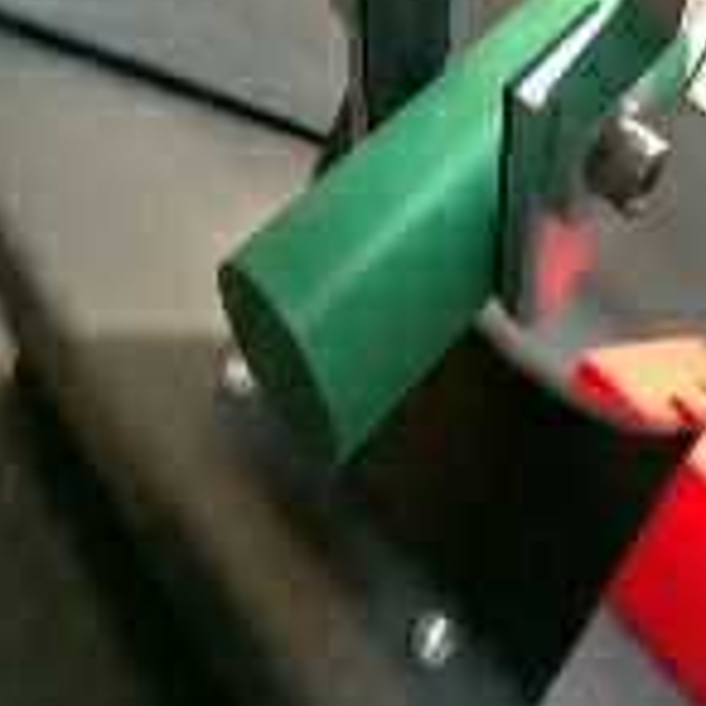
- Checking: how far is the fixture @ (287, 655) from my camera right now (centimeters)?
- Roughly 15.5 centimeters.
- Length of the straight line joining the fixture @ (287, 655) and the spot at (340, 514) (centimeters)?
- Roughly 4.6 centimeters.
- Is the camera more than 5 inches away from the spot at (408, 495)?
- Yes.
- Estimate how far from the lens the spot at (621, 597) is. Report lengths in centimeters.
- Roughly 25.7 centimeters.
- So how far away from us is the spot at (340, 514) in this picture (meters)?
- Roughly 0.197 meters.
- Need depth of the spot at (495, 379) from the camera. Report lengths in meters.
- Roughly 0.189 meters.
